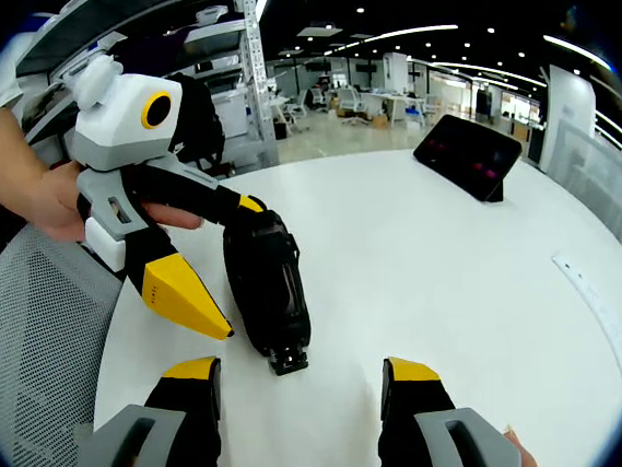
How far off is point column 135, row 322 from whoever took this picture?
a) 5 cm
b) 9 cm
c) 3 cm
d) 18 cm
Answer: d
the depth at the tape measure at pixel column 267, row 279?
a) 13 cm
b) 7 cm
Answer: a
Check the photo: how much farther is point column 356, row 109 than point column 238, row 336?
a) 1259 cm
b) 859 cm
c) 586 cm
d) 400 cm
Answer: d
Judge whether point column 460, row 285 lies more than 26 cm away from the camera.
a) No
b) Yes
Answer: a
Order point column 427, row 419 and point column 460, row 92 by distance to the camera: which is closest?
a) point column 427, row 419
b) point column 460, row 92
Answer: a
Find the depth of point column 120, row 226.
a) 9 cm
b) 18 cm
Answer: a
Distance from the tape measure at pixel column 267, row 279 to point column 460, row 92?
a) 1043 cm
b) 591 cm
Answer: b
